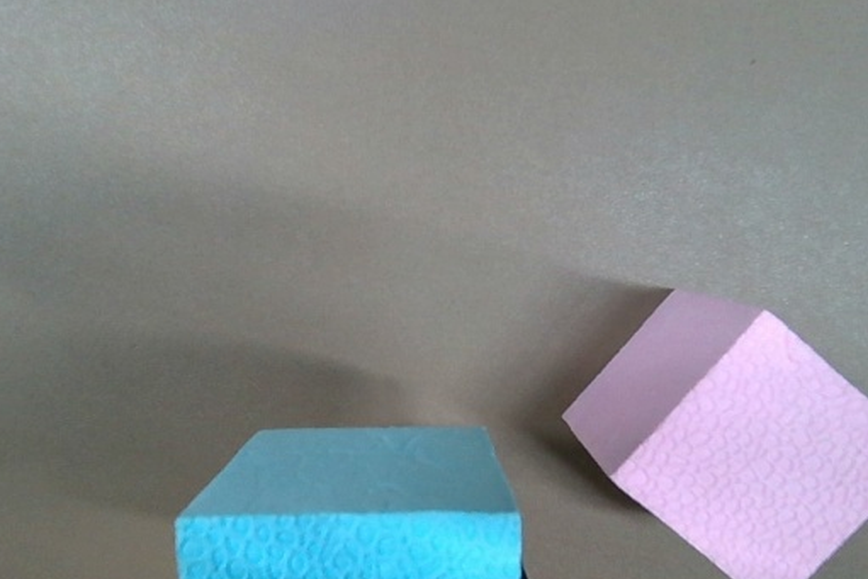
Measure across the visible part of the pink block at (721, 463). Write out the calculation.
Actual size ≈ 5.7 cm
Edge pixels: (668, 526), (816, 355)
Apparent size = √((816 − 668)² + (526 − 355)²) = 226 px
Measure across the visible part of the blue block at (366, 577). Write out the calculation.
Actual size ≈ 5.7 cm
Edge pixels: (180, 577), (518, 577)
Apparent size = 518 − 180 = 338 px
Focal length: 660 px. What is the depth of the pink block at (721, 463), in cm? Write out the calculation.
Depth = focal length × actual size / apparent size = 660 × 5.7 / 226 = 16.6 cm
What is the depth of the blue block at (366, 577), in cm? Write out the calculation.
Depth = focal length × actual size / apparent size = 660 × 5.7 / 338 = 11.1 cm
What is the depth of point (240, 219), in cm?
22.6
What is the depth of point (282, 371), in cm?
23.3
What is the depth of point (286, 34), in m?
0.216
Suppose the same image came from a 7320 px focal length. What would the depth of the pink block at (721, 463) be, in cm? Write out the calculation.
Depth = focal length × actual size / apparent size = 7320 × 5.7 / 226 = 184.6 cm
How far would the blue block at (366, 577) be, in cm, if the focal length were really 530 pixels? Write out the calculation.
Depth = focal length × actual size / apparent size = 530 × 5.7 / 338 = 8.9 cm
